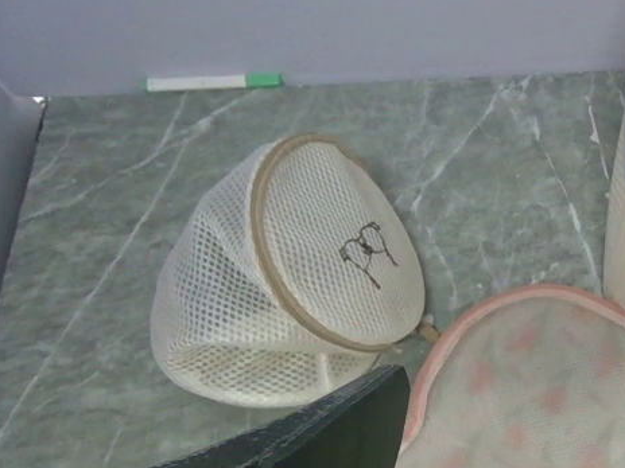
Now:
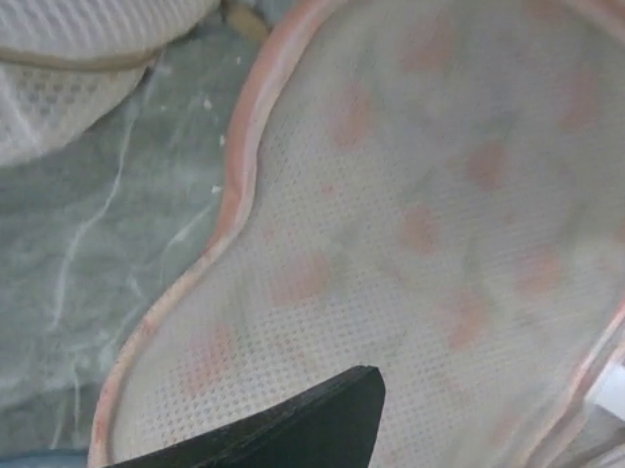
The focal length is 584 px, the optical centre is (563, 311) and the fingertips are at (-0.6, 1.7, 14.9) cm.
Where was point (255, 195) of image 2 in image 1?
[424, 419]
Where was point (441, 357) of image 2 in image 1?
out of view
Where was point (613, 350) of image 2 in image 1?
out of view
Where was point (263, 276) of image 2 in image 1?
[426, 462]
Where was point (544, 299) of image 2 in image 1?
out of view
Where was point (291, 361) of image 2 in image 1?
out of view
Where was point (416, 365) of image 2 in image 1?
out of view
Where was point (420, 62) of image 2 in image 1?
[517, 346]
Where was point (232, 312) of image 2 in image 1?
out of view
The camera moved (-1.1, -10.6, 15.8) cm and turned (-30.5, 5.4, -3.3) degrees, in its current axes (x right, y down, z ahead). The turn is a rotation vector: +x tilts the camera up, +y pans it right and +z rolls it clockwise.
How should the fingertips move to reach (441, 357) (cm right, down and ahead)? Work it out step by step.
In image 1: out of view, so can't triangulate
Estimated depth ~ 24.8 cm
Right of the camera = (x - centre x) * depth / focal length = (441 - 563) * 24.8 / 584 = -5.2 cm
Down from the camera = (y - centre y) * depth / focal length = (357 - 311) * 24.8 / 584 = 2.0 cm
From the fingertips = (right, down, depth) - fingertips = (-5.2, 2.0, 24.8) - (-0.6, 1.7, 14.9) = (-4.6, 0.3, 9.9) cm
Between the fingers? no
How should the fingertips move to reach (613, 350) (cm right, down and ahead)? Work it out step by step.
In image 1: out of view, so can't triangulate
Estimated depth ~ 28.0 cm
Right of the camera = (x - centre x) * depth / focal length = (613 - 563) * 28.0 / 584 = 2.4 cm
Down from the camera = (y - centre y) * depth / focal length = (350 - 311) * 28.0 / 584 = 1.9 cm
From the fingertips = (right, down, depth) - fingertips = (2.4, 1.9, 28.0) - (-0.6, 1.7, 14.9) = (3.0, 0.2, 13.1) cm
Between the fingers? no
